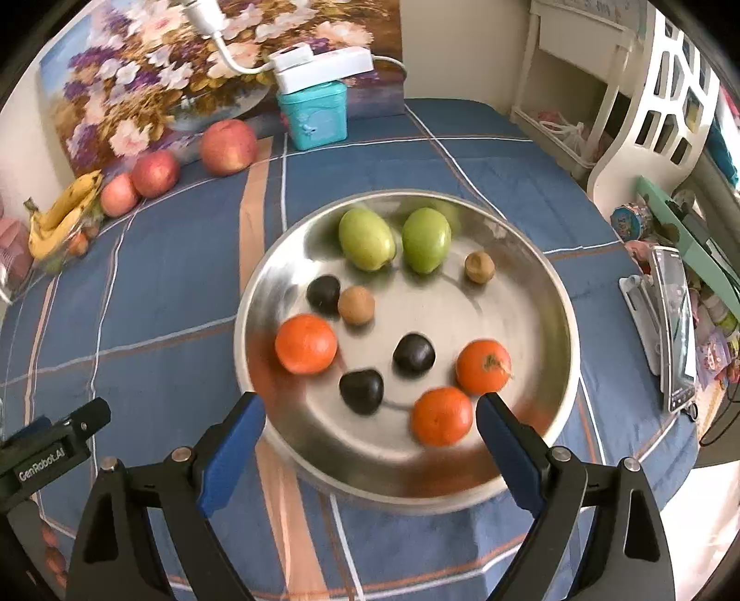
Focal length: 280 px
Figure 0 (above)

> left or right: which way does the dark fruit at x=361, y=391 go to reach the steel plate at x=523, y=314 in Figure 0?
Right.
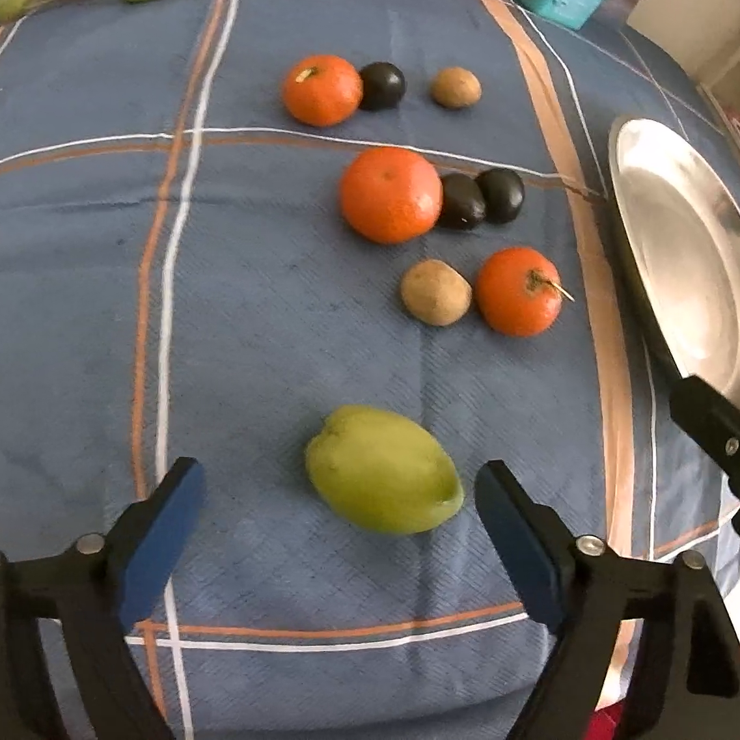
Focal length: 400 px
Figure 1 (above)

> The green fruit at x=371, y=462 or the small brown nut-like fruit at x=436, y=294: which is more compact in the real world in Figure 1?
The small brown nut-like fruit.
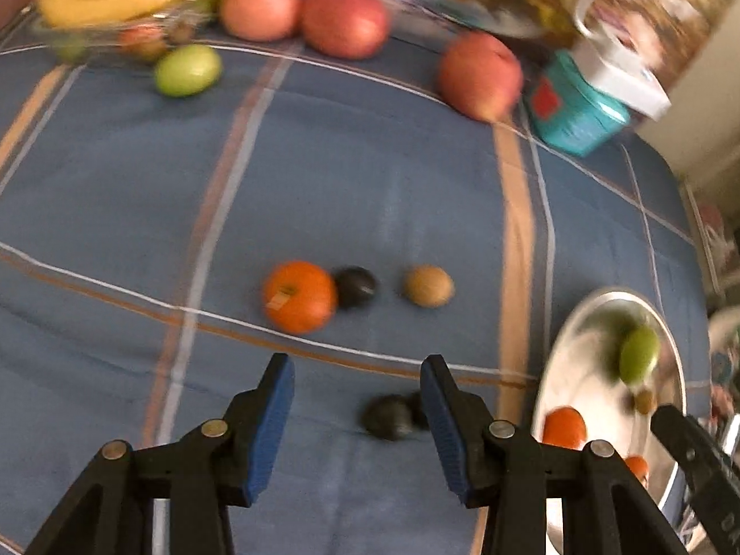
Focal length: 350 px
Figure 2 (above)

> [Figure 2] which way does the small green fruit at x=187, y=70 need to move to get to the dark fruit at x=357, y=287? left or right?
Right.
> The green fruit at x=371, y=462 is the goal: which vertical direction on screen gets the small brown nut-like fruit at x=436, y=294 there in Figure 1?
Down.
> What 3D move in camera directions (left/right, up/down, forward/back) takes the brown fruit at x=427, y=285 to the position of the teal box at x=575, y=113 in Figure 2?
16.5 centimetres right / 15.4 centimetres up / 6.0 centimetres forward.
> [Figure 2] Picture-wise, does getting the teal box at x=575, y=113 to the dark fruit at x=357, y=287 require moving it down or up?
Down.
